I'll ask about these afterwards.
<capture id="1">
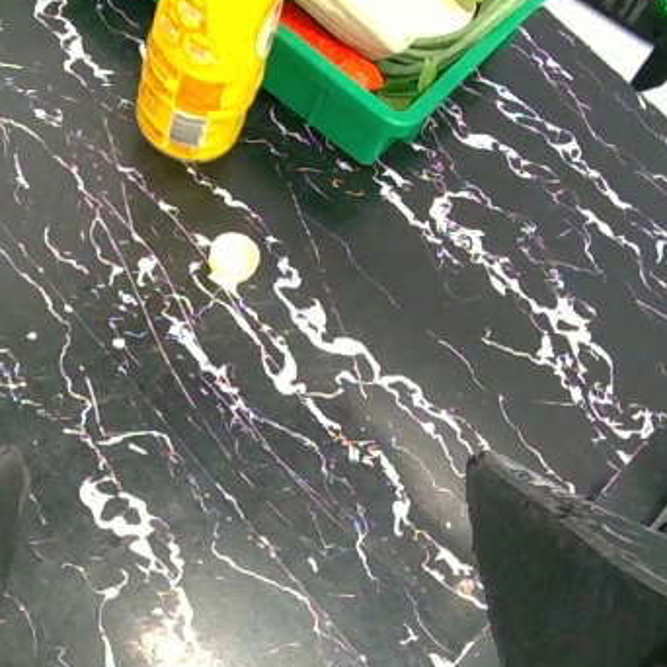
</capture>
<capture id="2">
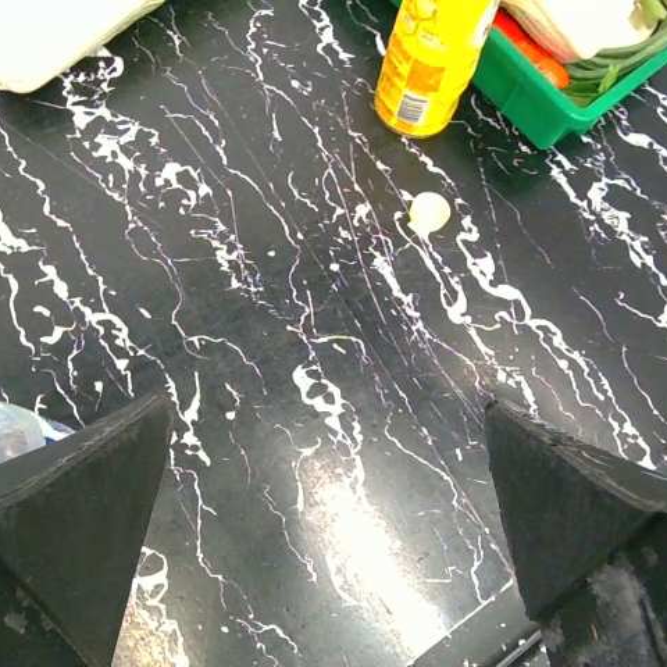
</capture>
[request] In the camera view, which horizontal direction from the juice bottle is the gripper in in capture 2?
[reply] left
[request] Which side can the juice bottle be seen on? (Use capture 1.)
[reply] left
